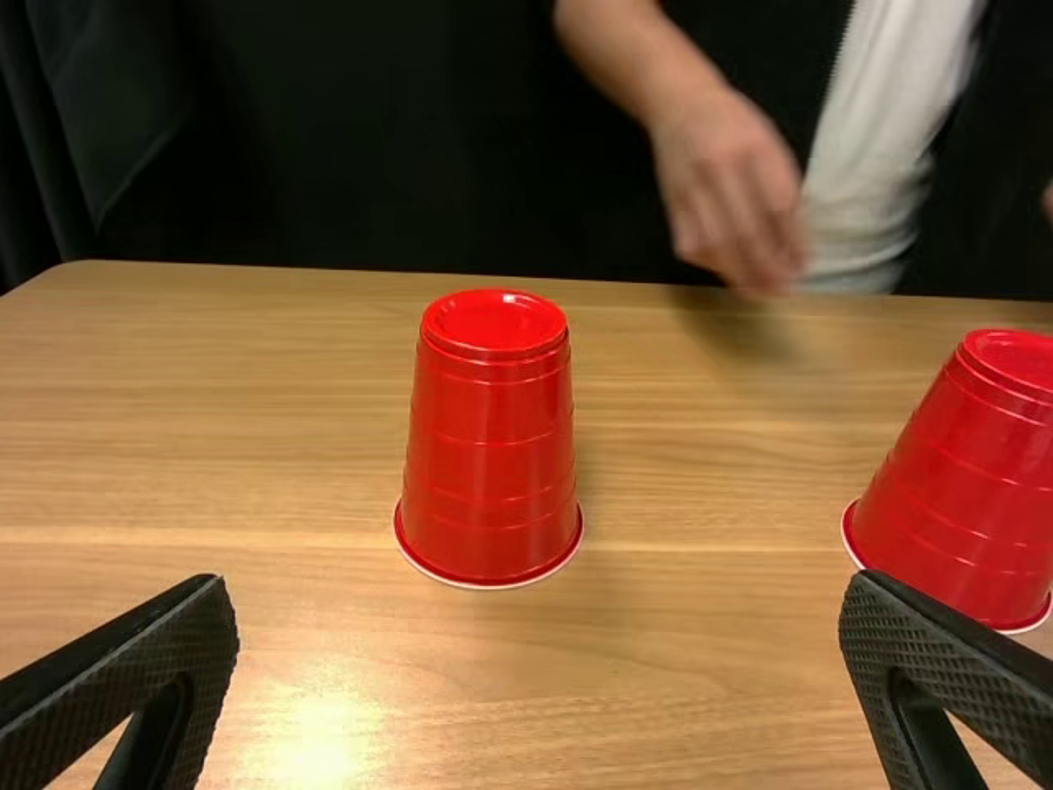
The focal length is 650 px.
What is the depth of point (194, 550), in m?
0.298
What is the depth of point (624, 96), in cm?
50.1
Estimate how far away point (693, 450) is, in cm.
39.3
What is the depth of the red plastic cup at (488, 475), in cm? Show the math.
Actual size ≈ 13.4 cm
Edges: (488, 290), (488, 586)
Size in the image = 586 - 290 = 296 px
Depth = focal length × actual size / size in the image = 650 × 13.4 / 296 = 29.4 cm
